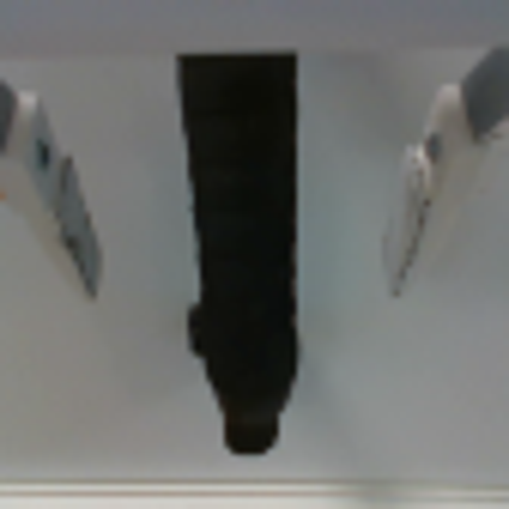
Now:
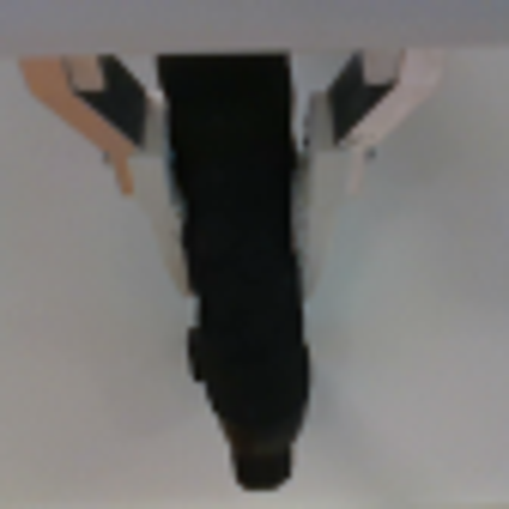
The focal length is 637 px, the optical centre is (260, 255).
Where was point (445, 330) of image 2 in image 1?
[406, 320]
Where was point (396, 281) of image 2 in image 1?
[364, 273]
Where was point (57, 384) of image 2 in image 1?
[50, 346]
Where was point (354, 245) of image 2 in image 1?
[326, 238]
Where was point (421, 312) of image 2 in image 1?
[384, 302]
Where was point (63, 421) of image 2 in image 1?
[54, 380]
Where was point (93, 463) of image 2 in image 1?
[79, 420]
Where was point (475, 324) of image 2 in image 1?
[434, 316]
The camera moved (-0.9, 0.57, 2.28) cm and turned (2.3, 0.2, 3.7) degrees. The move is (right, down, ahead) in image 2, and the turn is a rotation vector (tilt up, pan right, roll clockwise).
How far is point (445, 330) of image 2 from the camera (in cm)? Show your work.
Same point in image 1: (406, 320)
Lens distortion: small
Without the rotation = (406, 320) rotated by (-2.3, -0.2, -3.7) degrees = (409, 336)
Shift in x = 409 − 445 = -36 px
Pixels from centre = 409 − 260 = 149 px
Depth = (focal length × move right − pixels from centre × move ahead) ÷ shift = (637 × (-0.9) − 149 × 2.28) ÷ (-36) = (-573.3 − 339.72) ÷ (-36) = -913.02 ÷ (-36) = 25.4 cm
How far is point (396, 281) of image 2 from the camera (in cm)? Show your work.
Same point in image 1: (364, 273)
Lens distortion: small
Without the rotation = (364, 273) rotated by (-2.3, -0.2, -3.7) degrees = (364, 292)
Shift in x = 364 − 396 = -32 px
Pixels from centre = 364 − 260 = 104 px
Depth = (focal length × move right − pixels from centre × move ahead) ÷ shift = (637 × (-0.9) − 104 × 2.28) ÷ (-32) = (-573.3 − 237.12) ÷ (-32) = -810.42 ÷ (-32) = 25.3 cm
